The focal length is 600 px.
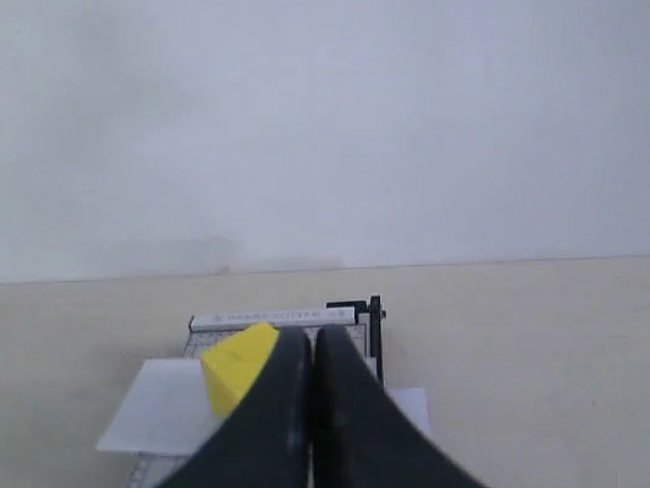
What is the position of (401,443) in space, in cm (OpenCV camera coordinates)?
(1.0, 2.5, 7.9)

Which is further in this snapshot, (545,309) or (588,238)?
(588,238)

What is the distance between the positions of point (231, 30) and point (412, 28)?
178 millimetres

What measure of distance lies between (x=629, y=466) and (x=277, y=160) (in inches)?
16.74

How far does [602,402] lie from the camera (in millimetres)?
510

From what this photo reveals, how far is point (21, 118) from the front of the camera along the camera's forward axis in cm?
66.4

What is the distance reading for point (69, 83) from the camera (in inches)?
25.06

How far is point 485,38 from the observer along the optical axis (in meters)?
0.571

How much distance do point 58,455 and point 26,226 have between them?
0.328 metres

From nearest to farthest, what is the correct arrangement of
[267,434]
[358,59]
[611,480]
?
[267,434], [611,480], [358,59]

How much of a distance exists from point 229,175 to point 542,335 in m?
0.366

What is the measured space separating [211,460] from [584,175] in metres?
0.641

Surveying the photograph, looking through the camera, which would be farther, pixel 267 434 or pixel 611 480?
pixel 611 480

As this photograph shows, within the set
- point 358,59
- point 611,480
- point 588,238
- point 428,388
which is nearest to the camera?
point 611,480

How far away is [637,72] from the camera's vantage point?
57.6cm

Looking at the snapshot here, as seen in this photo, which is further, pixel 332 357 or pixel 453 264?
pixel 453 264

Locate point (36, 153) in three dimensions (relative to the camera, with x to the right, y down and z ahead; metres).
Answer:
(-0.330, -0.103, 0.686)

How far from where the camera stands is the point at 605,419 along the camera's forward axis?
1.622 feet

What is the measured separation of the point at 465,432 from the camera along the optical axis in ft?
1.636

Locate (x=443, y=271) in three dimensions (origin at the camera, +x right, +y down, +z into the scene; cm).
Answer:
(13.6, 3.1, 70.2)

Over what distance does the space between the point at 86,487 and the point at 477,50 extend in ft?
1.684

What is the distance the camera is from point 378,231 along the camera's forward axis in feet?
2.293

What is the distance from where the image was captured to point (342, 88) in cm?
61.1
